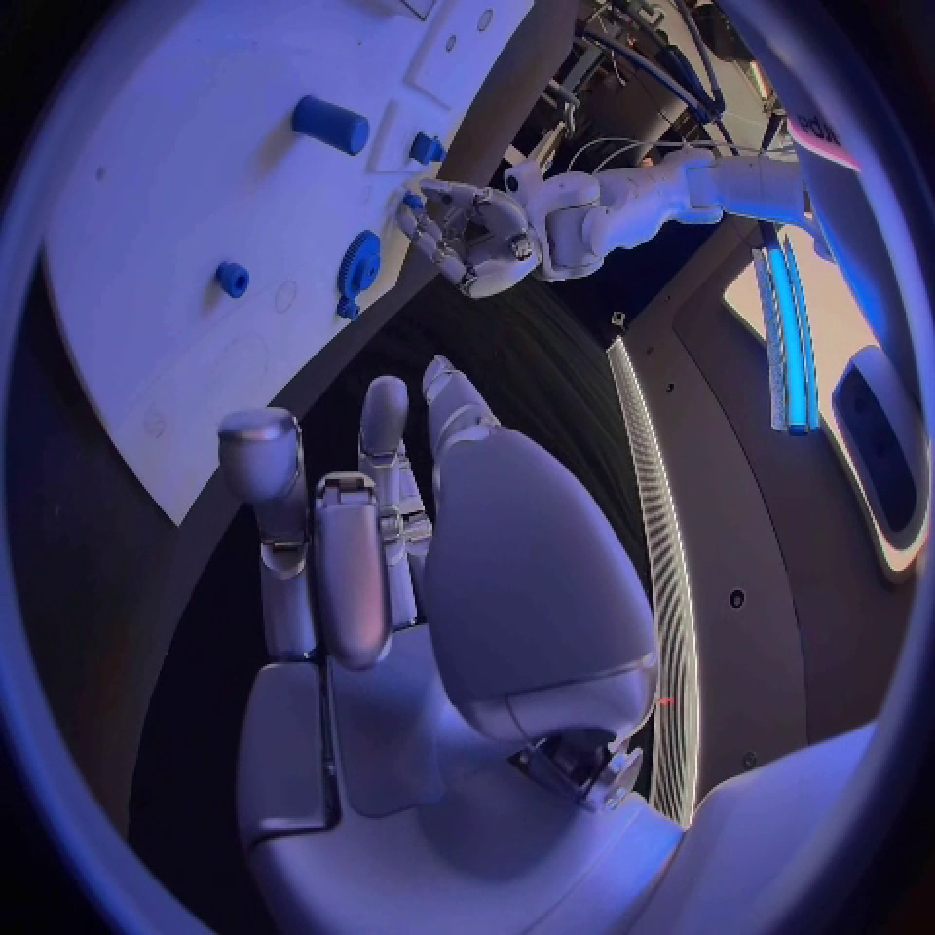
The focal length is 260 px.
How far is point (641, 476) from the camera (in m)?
2.086
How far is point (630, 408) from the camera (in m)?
2.412
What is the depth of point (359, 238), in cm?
20.7
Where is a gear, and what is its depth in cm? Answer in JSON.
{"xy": [359, 263], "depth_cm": 22.2}
